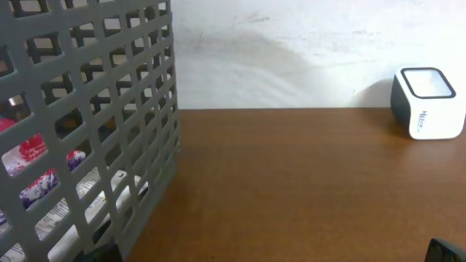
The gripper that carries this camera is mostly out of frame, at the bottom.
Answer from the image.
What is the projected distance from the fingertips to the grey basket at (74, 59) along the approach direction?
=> Roughly 123 millimeters.
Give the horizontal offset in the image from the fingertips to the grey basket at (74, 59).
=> Left 125 millimeters.
